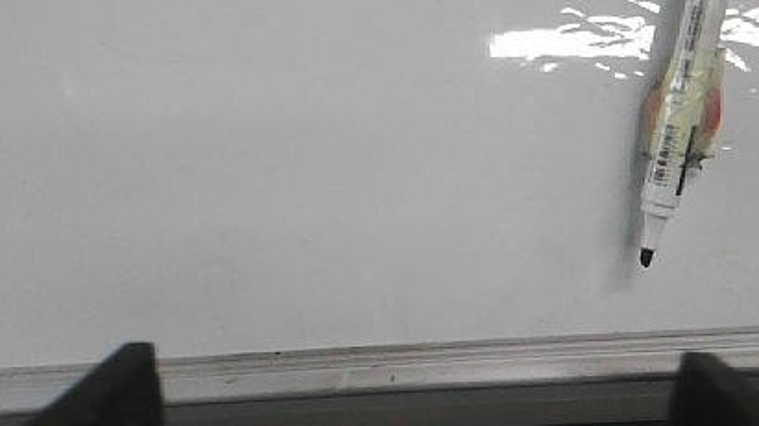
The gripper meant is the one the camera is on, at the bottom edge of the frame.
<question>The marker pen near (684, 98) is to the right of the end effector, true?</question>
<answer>Yes</answer>
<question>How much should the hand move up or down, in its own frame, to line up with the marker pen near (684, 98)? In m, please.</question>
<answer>Down 0.031 m</answer>
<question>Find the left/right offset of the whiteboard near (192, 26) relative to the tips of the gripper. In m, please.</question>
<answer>Left 0.088 m</answer>
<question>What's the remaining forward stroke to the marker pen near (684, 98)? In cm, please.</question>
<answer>About 23.5 cm</answer>
